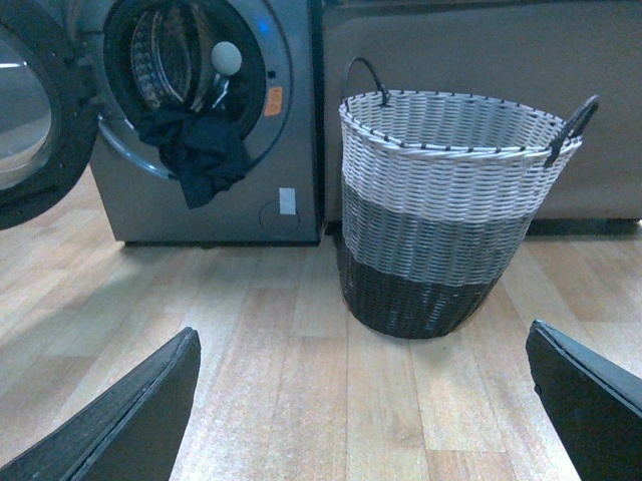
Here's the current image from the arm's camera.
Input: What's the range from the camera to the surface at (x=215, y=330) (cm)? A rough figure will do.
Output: 89 cm
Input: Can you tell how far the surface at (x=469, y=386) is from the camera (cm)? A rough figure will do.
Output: 74 cm
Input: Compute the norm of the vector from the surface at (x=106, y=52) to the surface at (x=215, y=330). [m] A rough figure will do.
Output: 0.66 m
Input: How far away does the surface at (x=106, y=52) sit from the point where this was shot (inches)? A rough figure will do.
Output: 34 in
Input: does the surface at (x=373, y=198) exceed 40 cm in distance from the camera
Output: yes
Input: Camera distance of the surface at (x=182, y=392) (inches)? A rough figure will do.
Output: 3 in
